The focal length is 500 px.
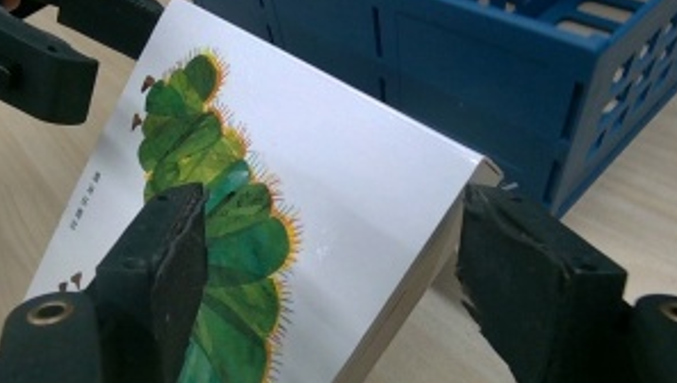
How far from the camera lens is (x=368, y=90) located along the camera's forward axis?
238mm

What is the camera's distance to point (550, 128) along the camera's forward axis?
0.574 feet

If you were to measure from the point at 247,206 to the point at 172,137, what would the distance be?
0.049 m

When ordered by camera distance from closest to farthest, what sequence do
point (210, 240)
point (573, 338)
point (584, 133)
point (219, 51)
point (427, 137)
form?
point (573, 338) < point (427, 137) < point (210, 240) < point (219, 51) < point (584, 133)

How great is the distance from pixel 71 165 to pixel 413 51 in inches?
8.47

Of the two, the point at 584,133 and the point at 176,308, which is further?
the point at 584,133

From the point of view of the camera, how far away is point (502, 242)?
0.081m

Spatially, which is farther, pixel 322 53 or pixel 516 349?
pixel 322 53

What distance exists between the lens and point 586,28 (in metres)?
0.294

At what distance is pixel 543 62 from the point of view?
6.24 inches

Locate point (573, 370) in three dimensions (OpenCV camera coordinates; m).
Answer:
(0.032, 0.025, 0.072)

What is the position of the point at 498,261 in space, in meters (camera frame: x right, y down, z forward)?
(0.025, 0.011, 0.083)

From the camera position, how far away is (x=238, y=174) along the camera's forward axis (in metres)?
0.123

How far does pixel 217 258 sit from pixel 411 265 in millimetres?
48

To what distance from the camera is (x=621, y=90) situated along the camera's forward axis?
185mm

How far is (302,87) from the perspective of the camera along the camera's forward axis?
11.6cm

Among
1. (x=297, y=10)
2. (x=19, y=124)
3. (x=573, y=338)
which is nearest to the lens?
(x=573, y=338)

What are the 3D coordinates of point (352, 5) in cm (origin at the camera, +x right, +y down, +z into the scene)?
(0.5, -7.7, 20.5)

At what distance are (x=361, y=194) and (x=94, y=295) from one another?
0.174 ft

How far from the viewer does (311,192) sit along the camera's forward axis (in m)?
0.105

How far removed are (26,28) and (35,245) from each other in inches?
6.42

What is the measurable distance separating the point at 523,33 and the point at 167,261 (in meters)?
0.133

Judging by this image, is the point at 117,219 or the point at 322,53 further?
the point at 322,53
